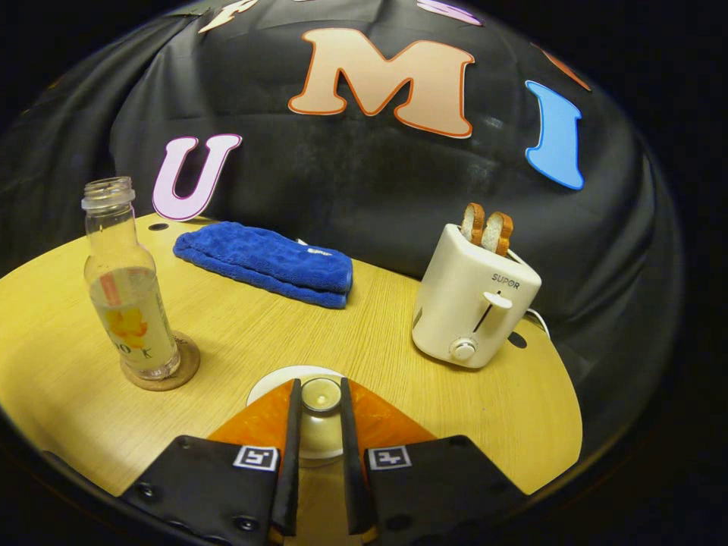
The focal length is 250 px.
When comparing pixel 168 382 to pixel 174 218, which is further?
pixel 174 218

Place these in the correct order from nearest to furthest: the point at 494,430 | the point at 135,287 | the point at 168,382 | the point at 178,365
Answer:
1. the point at 135,287
2. the point at 168,382
3. the point at 178,365
4. the point at 494,430

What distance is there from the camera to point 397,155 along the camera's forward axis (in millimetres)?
431

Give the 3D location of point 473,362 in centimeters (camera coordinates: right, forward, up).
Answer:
(14.9, 27.8, -12.9)

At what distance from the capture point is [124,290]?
0.100 meters

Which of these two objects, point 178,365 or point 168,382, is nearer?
point 168,382

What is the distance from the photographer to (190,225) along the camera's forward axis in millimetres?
498

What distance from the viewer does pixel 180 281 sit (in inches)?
11.85

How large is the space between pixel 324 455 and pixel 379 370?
17.0 cm

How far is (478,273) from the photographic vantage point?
9.53 inches

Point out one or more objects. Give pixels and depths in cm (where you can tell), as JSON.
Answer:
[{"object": "table", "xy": [64, 379]}, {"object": "white teacup lid", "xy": [280, 381]}, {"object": "white toaster", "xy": [476, 302], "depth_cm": 25.0}, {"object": "folded blue towel", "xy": [265, 261], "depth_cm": 36.6}, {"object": "round cork coaster", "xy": [178, 373], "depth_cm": 16.2}]

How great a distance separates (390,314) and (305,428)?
0.284 m

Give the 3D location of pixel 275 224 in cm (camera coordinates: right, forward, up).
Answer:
(-21.2, 55.6, 13.8)

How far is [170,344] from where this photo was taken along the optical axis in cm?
15.4

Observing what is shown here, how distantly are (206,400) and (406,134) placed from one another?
554 millimetres

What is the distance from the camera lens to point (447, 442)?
6.7 centimetres

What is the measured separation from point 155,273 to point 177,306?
16.6 cm

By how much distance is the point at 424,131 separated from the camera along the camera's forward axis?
1.289 feet
